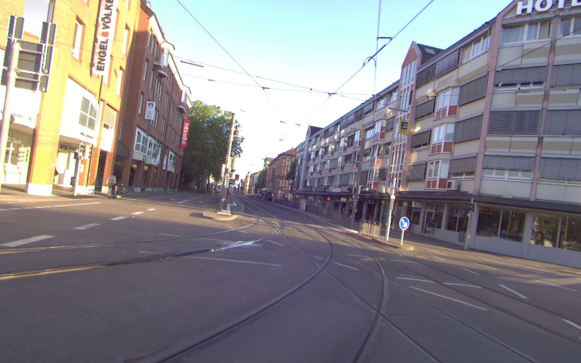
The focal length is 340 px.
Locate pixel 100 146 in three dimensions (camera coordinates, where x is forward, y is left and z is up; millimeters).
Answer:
(25280, 14229, 2499)

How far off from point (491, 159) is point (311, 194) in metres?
46.9

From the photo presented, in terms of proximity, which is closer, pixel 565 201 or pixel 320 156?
pixel 565 201

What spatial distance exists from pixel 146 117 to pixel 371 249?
97.4 feet

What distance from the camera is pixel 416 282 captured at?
320 inches

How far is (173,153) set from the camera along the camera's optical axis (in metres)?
56.7

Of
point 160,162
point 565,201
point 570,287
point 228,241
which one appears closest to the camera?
point 228,241

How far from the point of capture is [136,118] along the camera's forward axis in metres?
32.8

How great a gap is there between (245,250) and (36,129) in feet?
50.4

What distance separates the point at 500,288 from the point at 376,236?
9500 mm

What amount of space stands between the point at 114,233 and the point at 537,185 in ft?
83.5

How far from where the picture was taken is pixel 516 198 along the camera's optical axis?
77.7 feet

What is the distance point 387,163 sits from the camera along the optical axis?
40598 mm

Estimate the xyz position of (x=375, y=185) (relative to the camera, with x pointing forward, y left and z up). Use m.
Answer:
(42.49, -10.46, -0.47)

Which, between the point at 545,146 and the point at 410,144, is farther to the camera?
the point at 410,144

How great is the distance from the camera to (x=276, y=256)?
28.5 feet

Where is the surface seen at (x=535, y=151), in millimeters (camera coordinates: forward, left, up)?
(23492, -16334, 1883)

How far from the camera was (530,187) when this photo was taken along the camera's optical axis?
76.7ft

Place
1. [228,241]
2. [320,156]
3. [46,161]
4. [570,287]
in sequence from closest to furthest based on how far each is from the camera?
[228,241] < [570,287] < [46,161] < [320,156]

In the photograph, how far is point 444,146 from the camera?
29.7 m

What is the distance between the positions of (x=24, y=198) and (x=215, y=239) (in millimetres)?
10589

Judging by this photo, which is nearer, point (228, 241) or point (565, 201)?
point (228, 241)

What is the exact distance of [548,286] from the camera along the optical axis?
1118 centimetres
